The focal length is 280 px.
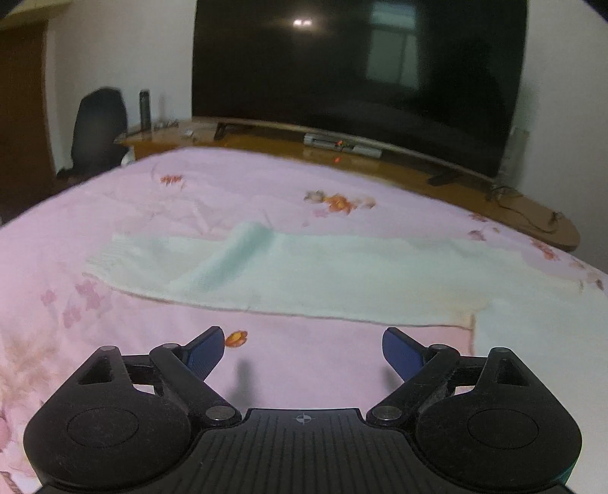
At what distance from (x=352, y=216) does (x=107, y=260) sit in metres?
0.285

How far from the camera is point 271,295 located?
0.732 ft

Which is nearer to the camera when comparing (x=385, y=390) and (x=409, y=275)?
(x=385, y=390)

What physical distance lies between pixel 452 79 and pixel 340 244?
755mm

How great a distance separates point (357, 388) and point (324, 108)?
903 millimetres

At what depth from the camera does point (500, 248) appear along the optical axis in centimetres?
34.6

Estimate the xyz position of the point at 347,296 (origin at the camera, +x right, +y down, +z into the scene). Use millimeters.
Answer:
(36, 28, 233)

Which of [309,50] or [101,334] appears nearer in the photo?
[101,334]

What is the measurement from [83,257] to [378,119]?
2.859ft

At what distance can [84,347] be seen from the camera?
0.153 metres

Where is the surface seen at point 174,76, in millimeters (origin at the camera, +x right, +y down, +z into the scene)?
(-712, -1029, 1193)

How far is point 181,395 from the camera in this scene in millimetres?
67

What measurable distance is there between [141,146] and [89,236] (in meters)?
1.005

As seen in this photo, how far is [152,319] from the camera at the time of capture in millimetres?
187

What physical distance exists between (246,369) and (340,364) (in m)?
0.061

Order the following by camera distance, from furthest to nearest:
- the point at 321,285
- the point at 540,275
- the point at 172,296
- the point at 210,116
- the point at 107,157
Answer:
the point at 107,157
the point at 210,116
the point at 540,275
the point at 321,285
the point at 172,296

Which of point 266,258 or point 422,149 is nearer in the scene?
point 266,258

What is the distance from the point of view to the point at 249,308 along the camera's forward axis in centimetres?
21.0

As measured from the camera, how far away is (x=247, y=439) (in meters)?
0.051

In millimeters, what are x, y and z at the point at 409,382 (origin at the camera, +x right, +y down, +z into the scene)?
(31, 35, 75)

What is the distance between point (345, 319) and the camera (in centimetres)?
21.3

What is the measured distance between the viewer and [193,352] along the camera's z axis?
10.5 centimetres

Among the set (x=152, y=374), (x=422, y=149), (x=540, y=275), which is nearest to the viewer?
(x=152, y=374)
